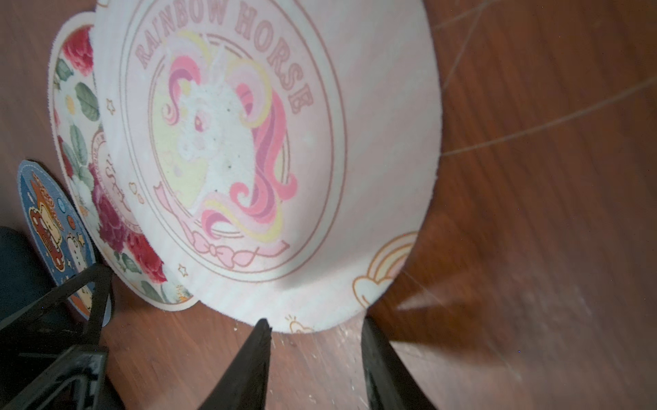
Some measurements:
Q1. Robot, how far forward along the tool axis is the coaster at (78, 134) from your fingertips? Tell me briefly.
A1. Something like 97 mm.

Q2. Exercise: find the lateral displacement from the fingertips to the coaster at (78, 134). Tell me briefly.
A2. 166 mm to the left, roughly.

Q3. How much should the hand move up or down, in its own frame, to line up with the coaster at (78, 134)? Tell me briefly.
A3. Jog 56 mm up.

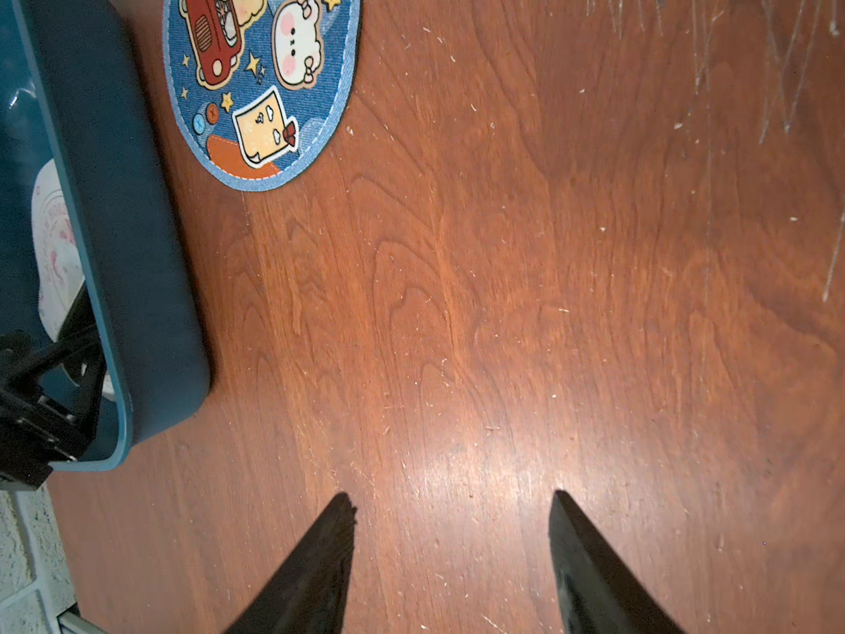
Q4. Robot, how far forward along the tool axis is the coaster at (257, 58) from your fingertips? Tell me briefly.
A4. Something like 207 mm.

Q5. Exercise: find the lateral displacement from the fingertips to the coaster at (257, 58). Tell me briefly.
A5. 129 mm to the left, roughly.

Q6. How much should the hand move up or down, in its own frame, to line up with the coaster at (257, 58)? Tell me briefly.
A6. Jog 122 mm up.

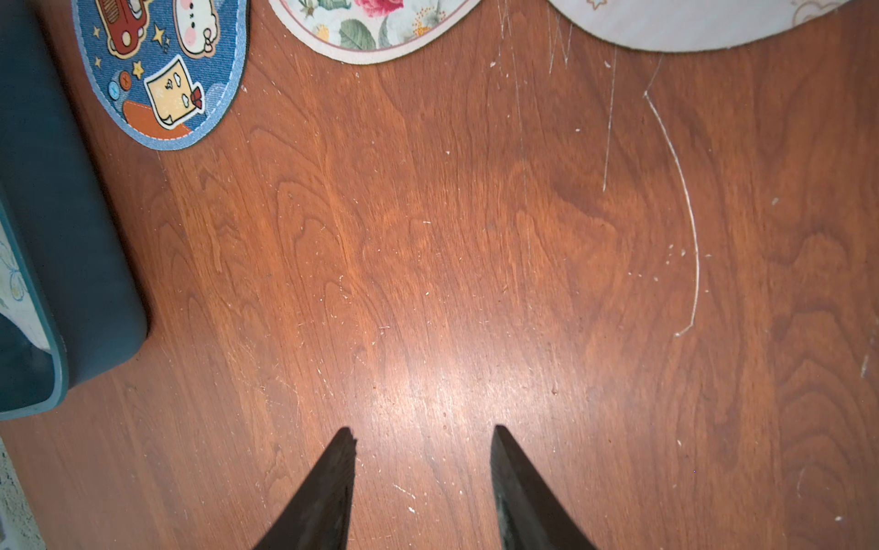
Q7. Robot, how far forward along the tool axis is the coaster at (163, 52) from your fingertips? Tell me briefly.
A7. Something like 203 mm.

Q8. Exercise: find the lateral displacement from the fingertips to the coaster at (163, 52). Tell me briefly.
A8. 194 mm to the left, roughly.

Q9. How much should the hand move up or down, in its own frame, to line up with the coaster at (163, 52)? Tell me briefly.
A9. Jog 121 mm up.

